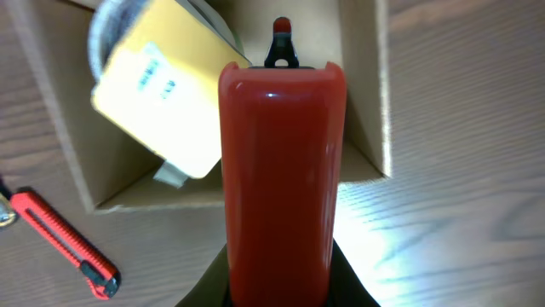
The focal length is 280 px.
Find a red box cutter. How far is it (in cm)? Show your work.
Position in the image: (100, 273)
Opposite edges: (20, 191), (115, 292)
Size in pixels = sqrt((115 - 20)^2 + (292 - 191)^2) = 139 px
Actual size: about 14.6 cm
Distance = focal length * actual size / size in pixels = 280 * 14.6 / 139 = 29.4 cm
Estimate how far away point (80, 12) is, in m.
0.184
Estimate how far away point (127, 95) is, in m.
0.152
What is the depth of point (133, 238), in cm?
29.8
